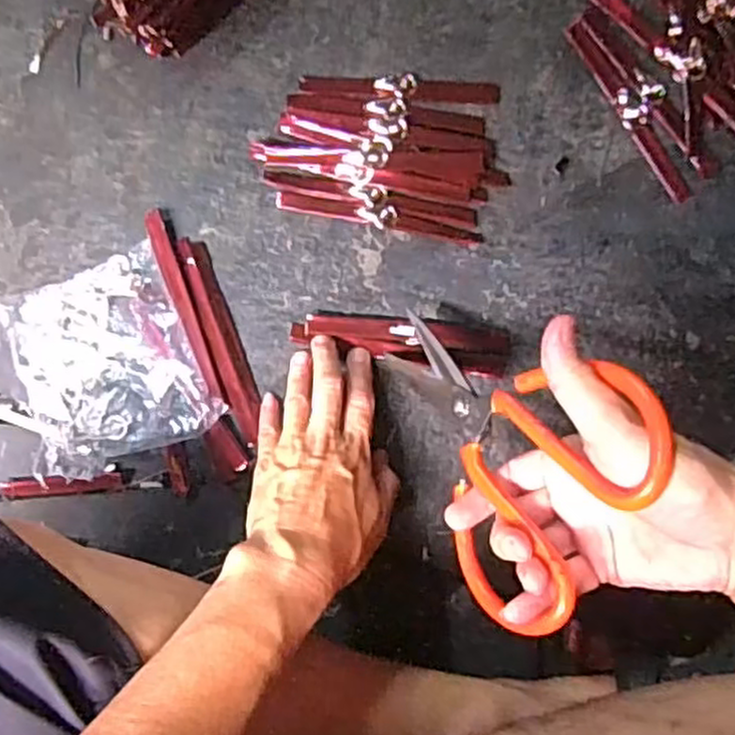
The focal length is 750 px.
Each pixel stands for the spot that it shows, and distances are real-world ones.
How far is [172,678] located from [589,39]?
1.609ft

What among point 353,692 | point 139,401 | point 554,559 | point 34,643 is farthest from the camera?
point 139,401

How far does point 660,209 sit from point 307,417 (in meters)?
0.285

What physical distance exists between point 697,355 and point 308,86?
12.87 inches

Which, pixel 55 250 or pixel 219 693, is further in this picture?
pixel 55 250

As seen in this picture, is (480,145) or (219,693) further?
(480,145)

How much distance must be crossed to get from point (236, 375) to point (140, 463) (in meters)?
0.092

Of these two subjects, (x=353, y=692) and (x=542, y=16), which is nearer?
(x=353, y=692)

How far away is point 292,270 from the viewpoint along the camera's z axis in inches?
20.81

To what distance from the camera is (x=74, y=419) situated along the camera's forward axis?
492 mm

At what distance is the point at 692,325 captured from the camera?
0.535 meters

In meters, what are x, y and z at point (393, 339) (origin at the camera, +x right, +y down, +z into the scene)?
(0.016, -0.018, 0.522)

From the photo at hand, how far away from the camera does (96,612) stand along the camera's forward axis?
344mm

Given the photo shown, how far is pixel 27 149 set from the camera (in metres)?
0.531

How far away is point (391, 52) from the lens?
1.793 feet

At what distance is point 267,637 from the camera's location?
1.158ft

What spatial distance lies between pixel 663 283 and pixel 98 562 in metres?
0.411

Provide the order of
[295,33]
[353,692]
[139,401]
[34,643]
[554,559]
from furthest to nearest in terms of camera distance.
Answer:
[295,33]
[139,401]
[353,692]
[554,559]
[34,643]

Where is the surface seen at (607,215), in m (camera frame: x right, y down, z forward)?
(0.163, -0.103, 0.545)

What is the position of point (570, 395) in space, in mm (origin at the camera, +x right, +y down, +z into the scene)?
(95, 15, 367)

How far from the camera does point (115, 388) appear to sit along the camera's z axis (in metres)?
0.501

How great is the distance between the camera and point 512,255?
21.19 inches

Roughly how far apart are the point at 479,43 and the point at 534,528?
13.58 inches
